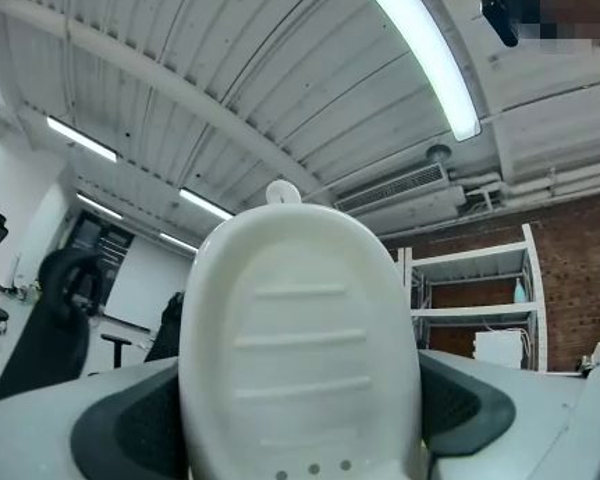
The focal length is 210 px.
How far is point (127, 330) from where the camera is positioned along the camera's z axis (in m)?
4.004

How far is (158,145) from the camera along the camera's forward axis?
231.8 cm

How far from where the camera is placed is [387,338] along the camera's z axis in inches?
3.00

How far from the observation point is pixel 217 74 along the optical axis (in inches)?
57.68

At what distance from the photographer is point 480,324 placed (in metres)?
1.374

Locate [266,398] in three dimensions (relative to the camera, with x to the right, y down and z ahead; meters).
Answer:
(-0.012, 0.058, 0.064)

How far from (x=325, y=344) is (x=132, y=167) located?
3.983 m

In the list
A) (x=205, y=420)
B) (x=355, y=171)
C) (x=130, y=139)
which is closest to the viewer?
(x=205, y=420)

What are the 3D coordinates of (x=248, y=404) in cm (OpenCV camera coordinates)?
(-1.9, 6.0, 6.3)

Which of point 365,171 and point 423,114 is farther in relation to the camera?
point 365,171

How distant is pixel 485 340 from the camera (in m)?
0.956

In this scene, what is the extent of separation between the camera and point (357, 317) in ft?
0.257

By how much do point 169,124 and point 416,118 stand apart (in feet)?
8.208

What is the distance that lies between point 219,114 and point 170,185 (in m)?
1.992

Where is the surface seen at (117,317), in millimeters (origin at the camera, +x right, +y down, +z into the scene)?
(-4526, 1870, 4005)

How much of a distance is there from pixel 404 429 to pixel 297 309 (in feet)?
0.226

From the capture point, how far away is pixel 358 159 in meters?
2.032

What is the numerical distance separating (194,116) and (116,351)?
85.89 inches

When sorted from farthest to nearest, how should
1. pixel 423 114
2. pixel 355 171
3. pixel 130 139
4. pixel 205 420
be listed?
pixel 130 139
pixel 355 171
pixel 423 114
pixel 205 420

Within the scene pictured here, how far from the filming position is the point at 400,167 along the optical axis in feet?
6.510

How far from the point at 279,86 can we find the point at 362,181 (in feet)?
4.295

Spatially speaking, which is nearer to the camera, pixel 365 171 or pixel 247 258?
pixel 247 258

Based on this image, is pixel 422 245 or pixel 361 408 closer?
pixel 361 408
